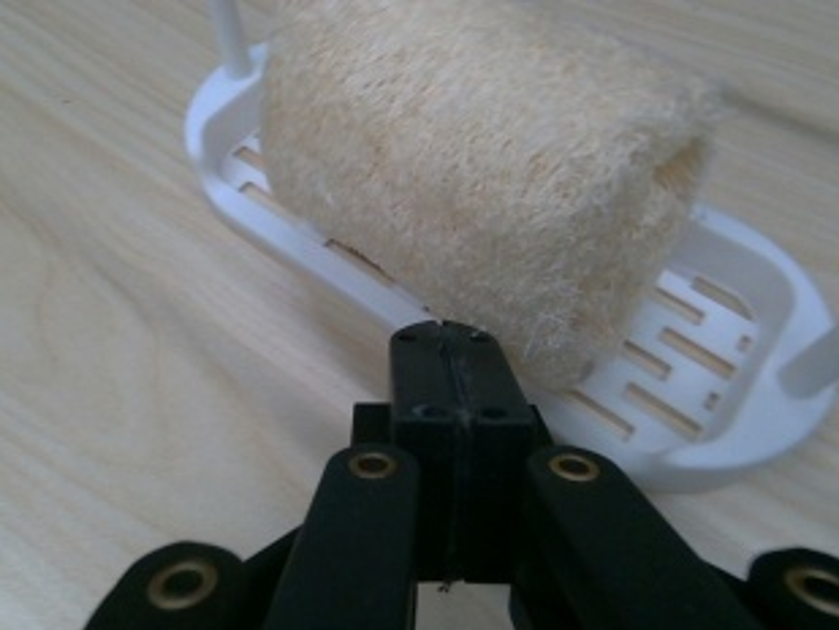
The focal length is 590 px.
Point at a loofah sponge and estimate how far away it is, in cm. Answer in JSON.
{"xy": [487, 139], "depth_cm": 9.5}
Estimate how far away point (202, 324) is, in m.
0.14
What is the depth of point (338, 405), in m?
0.13
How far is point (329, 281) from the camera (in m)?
0.14
